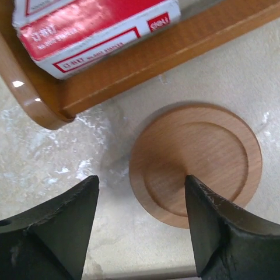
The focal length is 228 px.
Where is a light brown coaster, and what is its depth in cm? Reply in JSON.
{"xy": [196, 160], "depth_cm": 15.2}
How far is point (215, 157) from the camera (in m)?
0.151
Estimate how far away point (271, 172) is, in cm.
16.0
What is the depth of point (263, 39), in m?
0.134
